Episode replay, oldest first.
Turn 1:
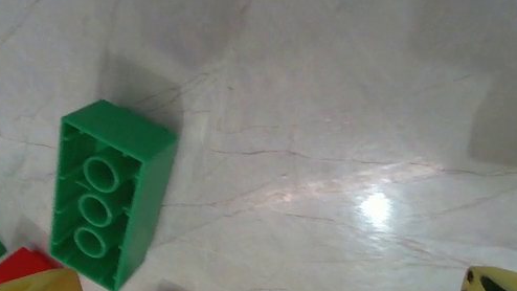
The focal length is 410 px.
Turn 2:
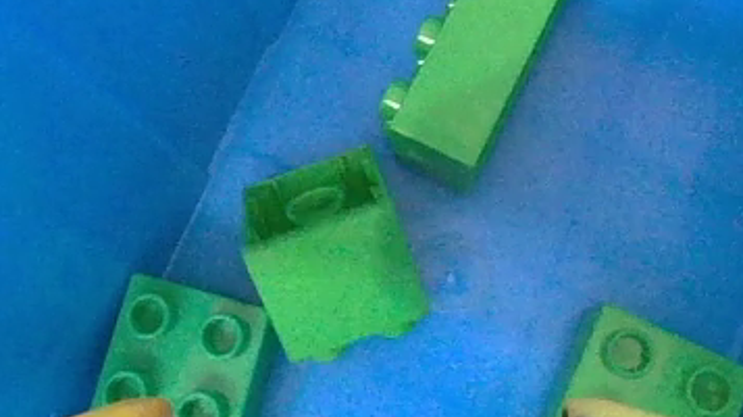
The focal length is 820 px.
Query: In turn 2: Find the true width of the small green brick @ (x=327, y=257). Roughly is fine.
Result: 33 mm
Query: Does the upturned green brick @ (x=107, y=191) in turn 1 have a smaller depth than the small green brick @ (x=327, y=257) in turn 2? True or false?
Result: True
